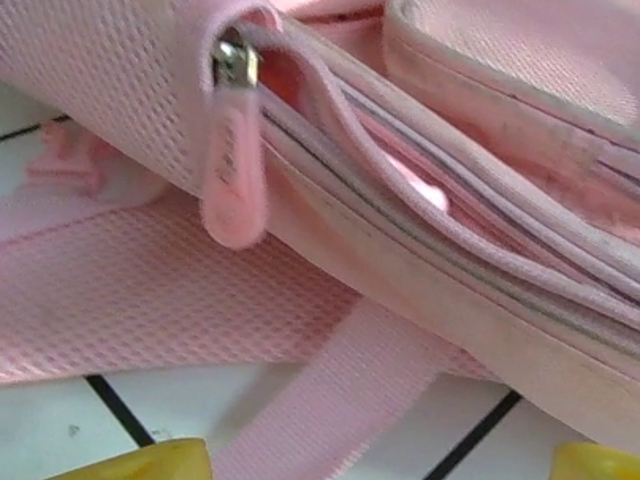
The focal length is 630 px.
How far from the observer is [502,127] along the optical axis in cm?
15.9

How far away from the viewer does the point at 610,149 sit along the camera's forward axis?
0.478 feet

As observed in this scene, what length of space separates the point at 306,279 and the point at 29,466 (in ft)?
0.295

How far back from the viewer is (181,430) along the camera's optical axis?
16.7 cm

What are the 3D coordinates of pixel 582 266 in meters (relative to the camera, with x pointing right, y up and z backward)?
(0.054, -0.006, -0.126)

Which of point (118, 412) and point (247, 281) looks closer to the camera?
point (118, 412)

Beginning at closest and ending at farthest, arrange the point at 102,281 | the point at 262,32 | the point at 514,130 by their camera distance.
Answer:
the point at 262,32 < the point at 514,130 < the point at 102,281

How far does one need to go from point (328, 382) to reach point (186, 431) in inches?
1.56

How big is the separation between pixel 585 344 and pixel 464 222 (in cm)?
3.6

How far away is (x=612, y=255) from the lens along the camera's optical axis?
0.125 metres

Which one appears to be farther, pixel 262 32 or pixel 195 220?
pixel 195 220

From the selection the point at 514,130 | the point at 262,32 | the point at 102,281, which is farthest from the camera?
the point at 102,281

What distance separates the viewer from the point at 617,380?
12.7cm

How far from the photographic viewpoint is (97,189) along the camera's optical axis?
0.713 feet

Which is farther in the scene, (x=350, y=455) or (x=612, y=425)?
(x=350, y=455)

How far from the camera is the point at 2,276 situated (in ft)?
0.628

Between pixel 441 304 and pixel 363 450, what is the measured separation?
1.99 inches

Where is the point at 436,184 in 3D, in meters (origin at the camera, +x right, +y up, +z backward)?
(0.026, 0.012, -0.136)

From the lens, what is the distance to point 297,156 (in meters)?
0.137

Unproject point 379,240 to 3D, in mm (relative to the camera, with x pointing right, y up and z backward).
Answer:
(13, 0, -138)

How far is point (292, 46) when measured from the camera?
0.127 meters

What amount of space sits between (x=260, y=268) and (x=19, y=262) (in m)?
0.072

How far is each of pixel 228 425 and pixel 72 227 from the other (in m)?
0.084
